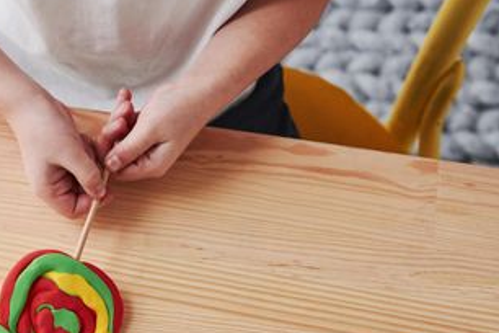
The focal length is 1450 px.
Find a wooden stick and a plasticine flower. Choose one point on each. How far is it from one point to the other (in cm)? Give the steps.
Wooden stick: pixel (88, 222), depth ≈ 103.0 cm
Plasticine flower: pixel (54, 319), depth ≈ 100.6 cm
Offset in the image plane ≈ 7.0 cm
Depth offset = 103.0 − 100.6 = 2.4 cm
Total distance = √(offset in the image plane² + depth offset²) = √(7.0² + 2.4²) = 7.4 cm
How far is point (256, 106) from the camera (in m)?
1.304
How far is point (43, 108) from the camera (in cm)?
107.2
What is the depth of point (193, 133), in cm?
107.5
